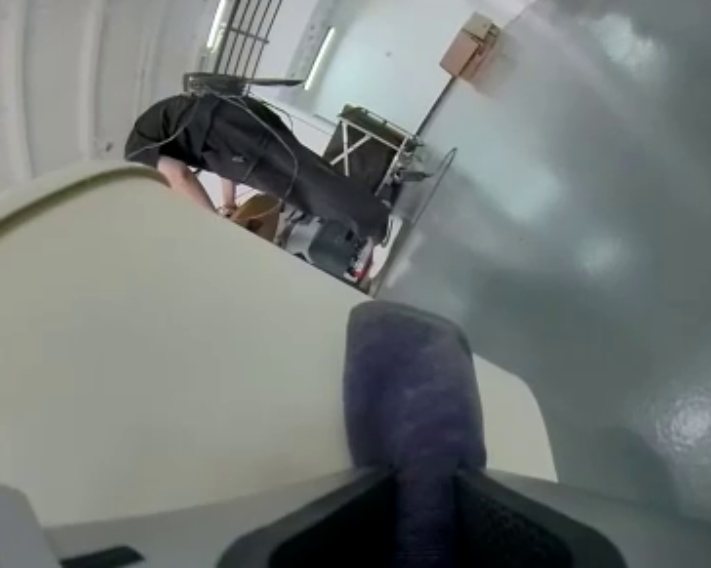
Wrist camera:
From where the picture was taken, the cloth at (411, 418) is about 10.2 cm away.
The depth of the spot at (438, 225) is 87.6 cm.
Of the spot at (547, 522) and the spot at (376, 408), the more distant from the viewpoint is the spot at (376, 408).
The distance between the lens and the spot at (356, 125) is 238.1 cm.
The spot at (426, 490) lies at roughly 8.8 cm from the camera.
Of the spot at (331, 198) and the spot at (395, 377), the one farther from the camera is the spot at (331, 198).
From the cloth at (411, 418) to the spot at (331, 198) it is 128.2 cm.
